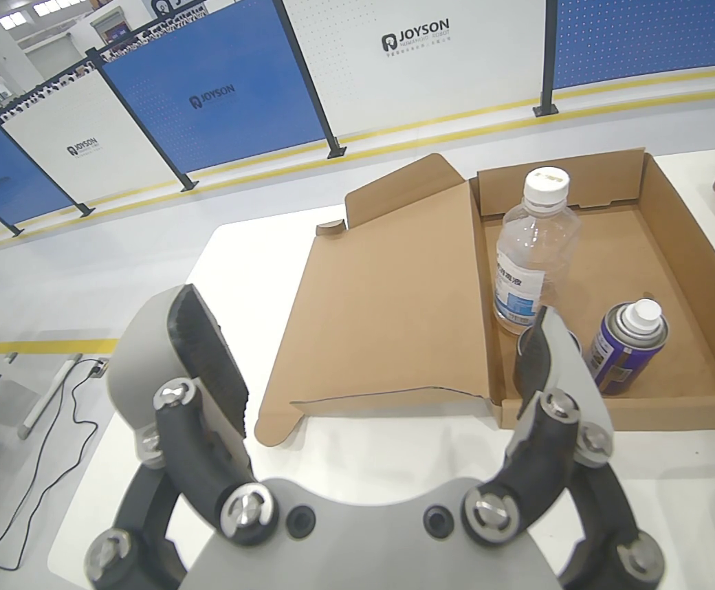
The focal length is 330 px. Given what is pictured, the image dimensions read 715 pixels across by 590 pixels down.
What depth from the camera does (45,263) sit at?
286.2 centimetres

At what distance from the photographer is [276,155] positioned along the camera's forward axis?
2651 millimetres

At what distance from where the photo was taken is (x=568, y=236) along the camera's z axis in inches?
9.74

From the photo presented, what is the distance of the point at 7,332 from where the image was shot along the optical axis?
232.4 centimetres

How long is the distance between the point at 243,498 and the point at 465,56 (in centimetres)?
245.6

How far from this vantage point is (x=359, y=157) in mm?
2290

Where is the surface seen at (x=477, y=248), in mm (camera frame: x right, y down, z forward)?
(139, -54, 376)

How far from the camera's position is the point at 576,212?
1.407 feet

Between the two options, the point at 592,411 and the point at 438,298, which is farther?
the point at 438,298

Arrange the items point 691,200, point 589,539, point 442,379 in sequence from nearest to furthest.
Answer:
1. point 589,539
2. point 442,379
3. point 691,200

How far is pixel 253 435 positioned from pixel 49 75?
4.68 m

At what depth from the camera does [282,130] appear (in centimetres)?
246.5

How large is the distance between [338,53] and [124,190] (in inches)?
99.40

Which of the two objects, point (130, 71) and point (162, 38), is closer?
point (162, 38)

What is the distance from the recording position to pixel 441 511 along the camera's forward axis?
0.199ft

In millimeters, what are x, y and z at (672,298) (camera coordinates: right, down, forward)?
(336, 4, 325)

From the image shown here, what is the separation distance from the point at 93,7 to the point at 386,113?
3.19 m

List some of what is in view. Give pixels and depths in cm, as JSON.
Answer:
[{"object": "cardboard box", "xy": [685, 220], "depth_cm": 31.2}]
